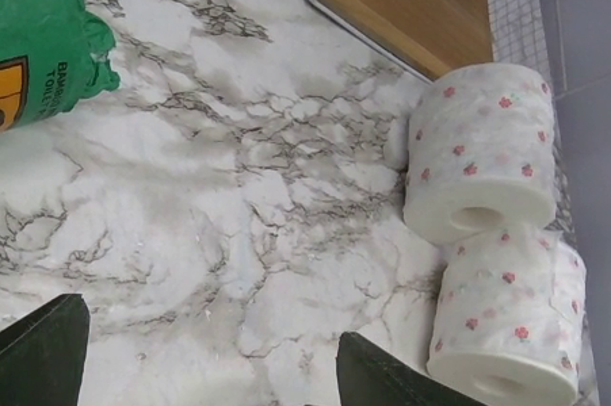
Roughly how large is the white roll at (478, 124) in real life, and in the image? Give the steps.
Actual span ~ 13.3 cm
Opposite edges: (477, 65), (480, 230)
Span in pixels = sqrt((480 - 477)**2 + (230 - 65)**2) = 165 px
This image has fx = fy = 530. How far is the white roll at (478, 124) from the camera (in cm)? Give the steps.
Depth = focal length * actual span / span in pixels = 530 * 13.3 / 165 = 42.7 cm
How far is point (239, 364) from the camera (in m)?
0.327
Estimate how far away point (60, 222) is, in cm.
27.0
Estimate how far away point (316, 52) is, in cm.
42.0
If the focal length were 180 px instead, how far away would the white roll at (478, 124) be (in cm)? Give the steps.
Depth = focal length * actual span / span in pixels = 180 * 13.3 / 165 = 14.5 cm
